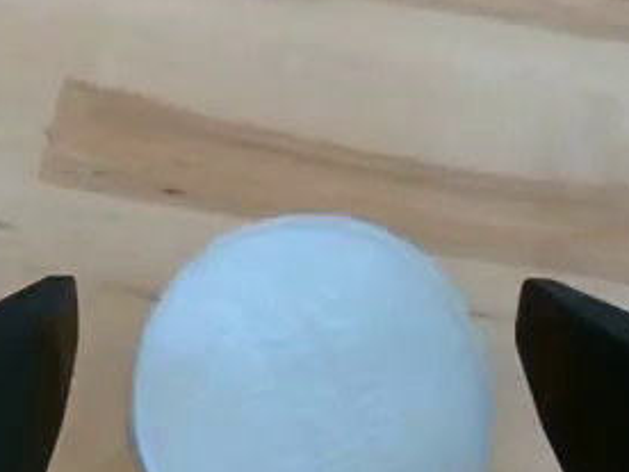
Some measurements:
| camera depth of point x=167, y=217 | 0.166 m |
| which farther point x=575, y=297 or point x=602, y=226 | point x=602, y=226 |
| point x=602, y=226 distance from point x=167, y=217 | 0.101 m |
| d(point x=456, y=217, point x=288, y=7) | 0.065 m |
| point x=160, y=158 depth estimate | 0.168 m |
